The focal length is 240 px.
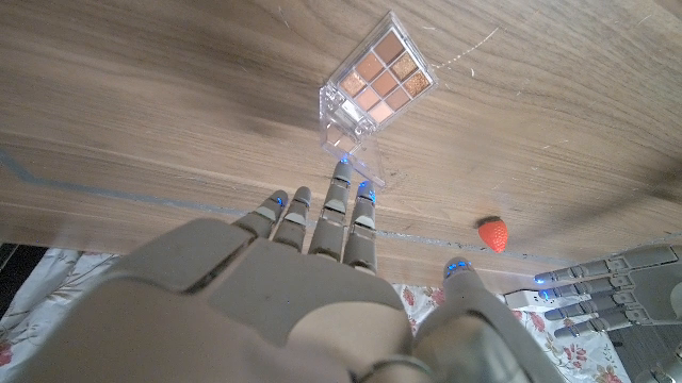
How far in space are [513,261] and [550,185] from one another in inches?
11.31

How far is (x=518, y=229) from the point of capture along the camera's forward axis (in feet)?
1.396

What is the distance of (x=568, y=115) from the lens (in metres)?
0.235

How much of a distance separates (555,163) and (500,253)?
0.927 feet

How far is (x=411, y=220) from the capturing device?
1.319 ft

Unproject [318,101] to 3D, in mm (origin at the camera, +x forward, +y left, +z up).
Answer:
(223, 25, 85)

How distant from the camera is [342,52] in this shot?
18.9cm

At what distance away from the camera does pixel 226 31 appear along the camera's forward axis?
0.177 meters

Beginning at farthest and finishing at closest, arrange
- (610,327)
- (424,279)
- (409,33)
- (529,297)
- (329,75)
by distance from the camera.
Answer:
(529,297)
(424,279)
(610,327)
(329,75)
(409,33)

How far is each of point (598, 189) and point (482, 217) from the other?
14.6 cm

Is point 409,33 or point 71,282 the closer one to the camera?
point 409,33

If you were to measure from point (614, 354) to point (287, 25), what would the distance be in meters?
1.143

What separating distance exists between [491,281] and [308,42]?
733mm

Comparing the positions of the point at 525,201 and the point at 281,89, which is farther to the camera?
the point at 525,201

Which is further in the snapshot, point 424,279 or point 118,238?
point 424,279

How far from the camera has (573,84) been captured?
8.27 inches

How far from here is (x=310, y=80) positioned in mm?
207

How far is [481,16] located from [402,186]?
188mm

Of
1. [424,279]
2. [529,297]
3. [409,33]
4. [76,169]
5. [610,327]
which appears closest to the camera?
[409,33]

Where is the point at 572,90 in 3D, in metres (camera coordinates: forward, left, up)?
(0.215, -0.205, 0.091)

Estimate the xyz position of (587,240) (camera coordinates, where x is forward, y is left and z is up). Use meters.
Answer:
(0.465, -0.473, -0.074)

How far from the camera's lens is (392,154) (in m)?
0.278

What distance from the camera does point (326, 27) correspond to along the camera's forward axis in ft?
0.574
